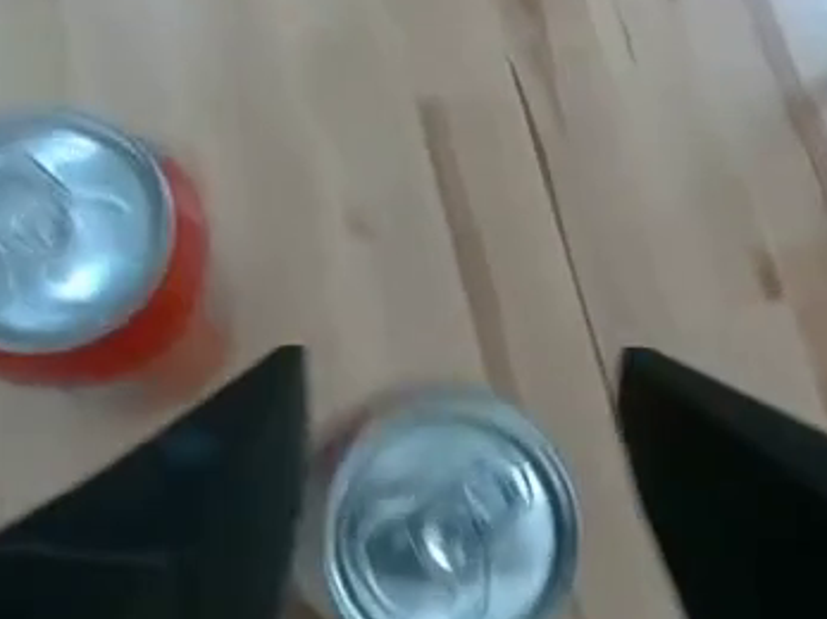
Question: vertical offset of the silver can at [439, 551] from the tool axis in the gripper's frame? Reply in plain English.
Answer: Move 0.057 m down.

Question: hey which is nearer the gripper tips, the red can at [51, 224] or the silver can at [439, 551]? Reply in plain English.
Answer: Looks like the silver can.

